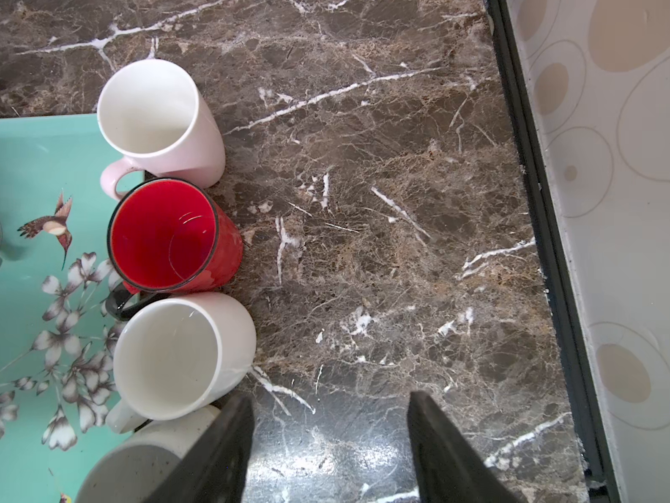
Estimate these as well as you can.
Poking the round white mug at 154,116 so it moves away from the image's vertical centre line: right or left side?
right
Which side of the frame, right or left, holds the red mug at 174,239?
left
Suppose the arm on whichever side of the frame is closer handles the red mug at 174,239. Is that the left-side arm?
yes
